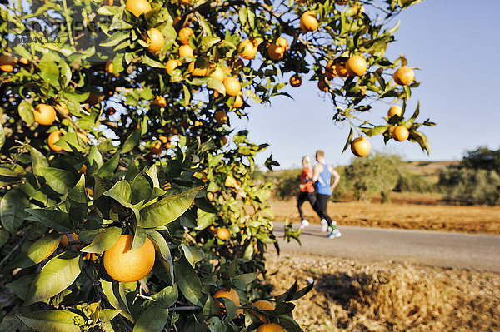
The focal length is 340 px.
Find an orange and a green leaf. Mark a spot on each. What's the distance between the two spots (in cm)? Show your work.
Orange: at (128, 260), depth ≈ 47.7 cm
Green leaf: at (167, 209), depth ≈ 47.0 cm
Difference across the image ≈ 9.2 cm
Depth difference = 47.7 - 47.0 = 0.7 cm
Total distance = sqrt(difference across the image^2 + depth difference^2) = sqrt(9.2^2 + 0.7^2) = 9.2 cm
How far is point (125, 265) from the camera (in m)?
0.477
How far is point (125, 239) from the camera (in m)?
0.493
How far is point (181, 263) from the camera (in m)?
0.628
